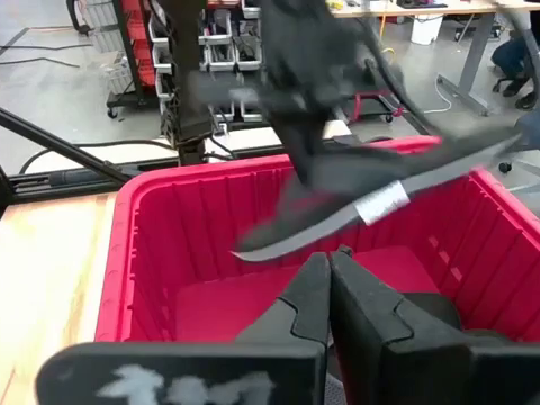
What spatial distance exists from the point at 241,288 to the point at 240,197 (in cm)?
15.9

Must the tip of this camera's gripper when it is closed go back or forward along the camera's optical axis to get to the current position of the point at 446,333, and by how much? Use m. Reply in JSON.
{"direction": "back", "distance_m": 0.050}

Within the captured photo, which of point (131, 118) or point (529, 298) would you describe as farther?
point (131, 118)

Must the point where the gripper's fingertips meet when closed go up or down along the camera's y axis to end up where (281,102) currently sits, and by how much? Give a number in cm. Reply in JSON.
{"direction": "up", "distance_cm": 10.0}

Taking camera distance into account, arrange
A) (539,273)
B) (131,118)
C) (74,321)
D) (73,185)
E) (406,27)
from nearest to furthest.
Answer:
1. (539,273)
2. (74,321)
3. (73,185)
4. (131,118)
5. (406,27)

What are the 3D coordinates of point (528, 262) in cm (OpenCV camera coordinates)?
(27.1, 6.3, 36.2)

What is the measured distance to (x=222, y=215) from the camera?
0.485m

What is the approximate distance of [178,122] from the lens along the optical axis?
666 mm

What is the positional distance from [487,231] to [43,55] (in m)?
4.417

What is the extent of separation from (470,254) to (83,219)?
0.643 m

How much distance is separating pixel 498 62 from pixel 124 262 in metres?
3.480

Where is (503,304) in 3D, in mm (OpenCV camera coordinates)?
(272, 119, 405)

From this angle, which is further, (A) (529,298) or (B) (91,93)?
(B) (91,93)

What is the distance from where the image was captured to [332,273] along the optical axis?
8.7 centimetres

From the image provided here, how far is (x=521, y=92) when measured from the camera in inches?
118.64

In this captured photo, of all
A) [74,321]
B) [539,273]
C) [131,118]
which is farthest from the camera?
[131,118]

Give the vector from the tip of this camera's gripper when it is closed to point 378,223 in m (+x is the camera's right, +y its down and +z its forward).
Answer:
(0.153, 0.013, 0.450)

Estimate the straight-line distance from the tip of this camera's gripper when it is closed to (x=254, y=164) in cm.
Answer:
35.4

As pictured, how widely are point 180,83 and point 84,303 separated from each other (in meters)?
0.370

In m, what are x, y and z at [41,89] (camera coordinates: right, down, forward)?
(-1.900, -0.940, 3.108)

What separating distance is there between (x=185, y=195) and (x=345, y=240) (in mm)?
261

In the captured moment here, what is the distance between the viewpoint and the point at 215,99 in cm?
28.7

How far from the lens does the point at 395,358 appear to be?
0.173 feet

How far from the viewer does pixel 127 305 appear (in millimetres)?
314

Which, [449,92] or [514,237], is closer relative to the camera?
[514,237]

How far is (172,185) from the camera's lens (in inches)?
17.38

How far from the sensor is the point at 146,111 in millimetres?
2759
